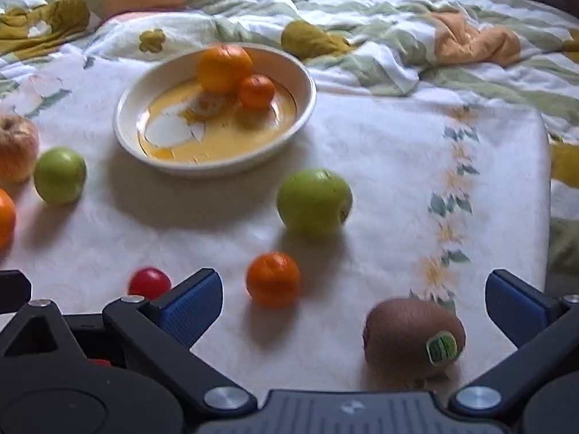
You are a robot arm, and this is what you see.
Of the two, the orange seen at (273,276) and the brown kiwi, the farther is the orange.
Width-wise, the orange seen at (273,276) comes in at 4 cm.
